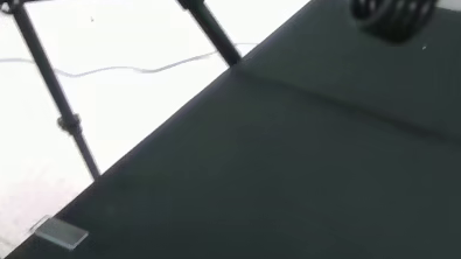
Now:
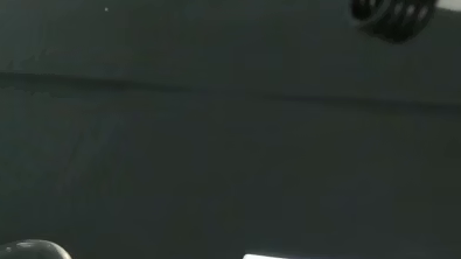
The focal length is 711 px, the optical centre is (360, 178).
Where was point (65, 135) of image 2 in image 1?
[388, 178]
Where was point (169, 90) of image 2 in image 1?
out of view
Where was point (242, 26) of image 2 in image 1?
out of view
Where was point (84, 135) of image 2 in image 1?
[406, 183]
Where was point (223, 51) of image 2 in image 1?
out of view
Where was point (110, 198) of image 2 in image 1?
out of view
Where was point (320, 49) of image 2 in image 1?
out of view
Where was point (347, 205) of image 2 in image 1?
out of view
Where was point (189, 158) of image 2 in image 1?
out of view
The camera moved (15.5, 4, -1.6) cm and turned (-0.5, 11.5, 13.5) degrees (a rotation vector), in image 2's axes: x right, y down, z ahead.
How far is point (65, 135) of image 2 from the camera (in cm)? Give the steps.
In image 1: (388, 178)
Lens distortion: small
Without the rotation = (388, 178) rotated by (0.5, -11.5, -13.5) degrees = (244, 182)
Shift in x = 244 - 65 = 179 px
Pixels from centre = 244 - 360 = -116 px
Depth = (focal length × move right - pixels from centre × move ahead) / shift = (711 × 15.5 - (-116) × (-1.6)) / 179 = (11020.5 - 185.6) / 179 = 10834.9 / 179 = 60.5 cm
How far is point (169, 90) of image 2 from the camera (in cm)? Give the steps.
In image 1: out of view, so can't triangulate
Depth by eye ≈ 65.0 cm
